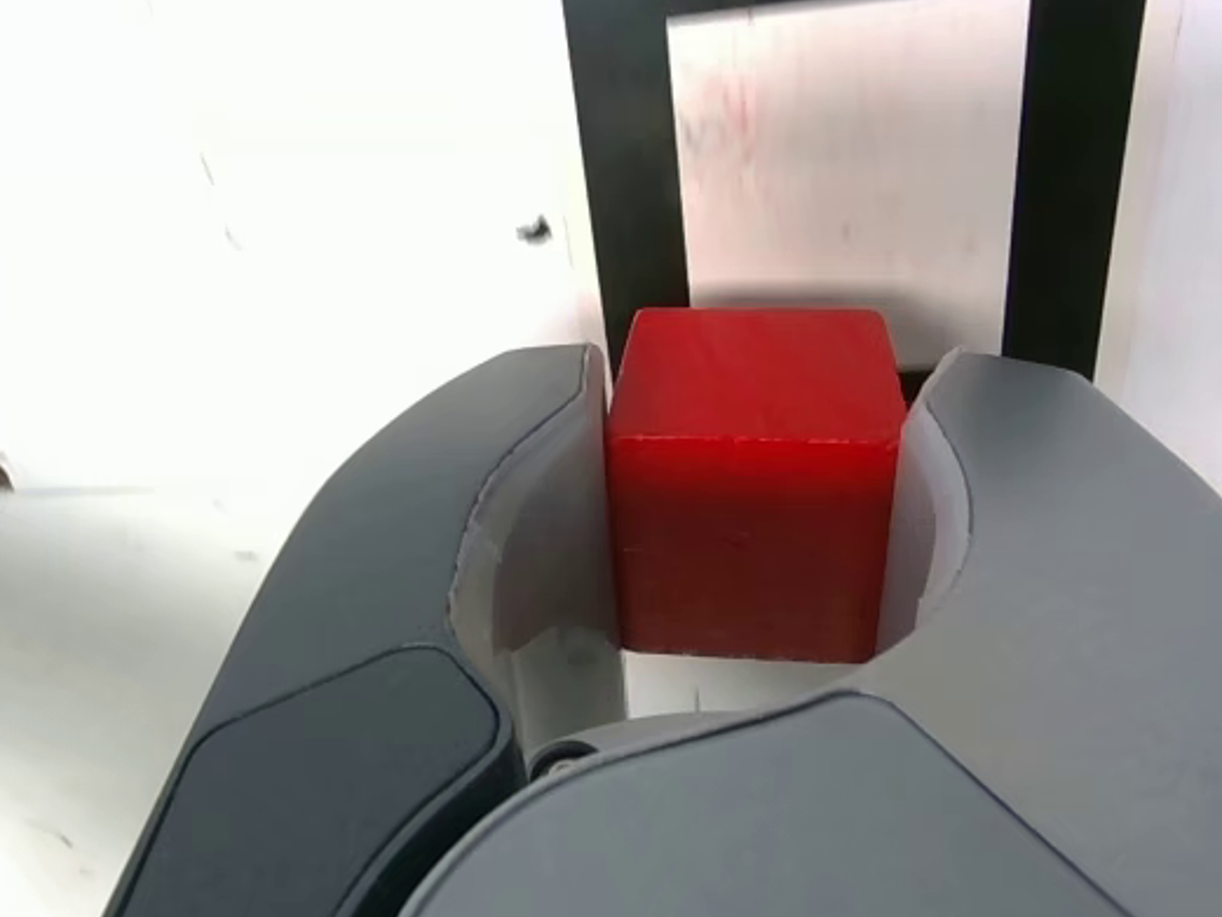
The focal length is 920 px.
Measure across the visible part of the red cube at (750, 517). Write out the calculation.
True size ~ 5.4 cm
Edge pixels: (744, 658), (761, 307)
Apparent size = sqrt((761 - 744)**2 + (658 - 307)**2) = 351 px
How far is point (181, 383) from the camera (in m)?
0.21
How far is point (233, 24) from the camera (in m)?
0.17
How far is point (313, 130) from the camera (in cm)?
17.9
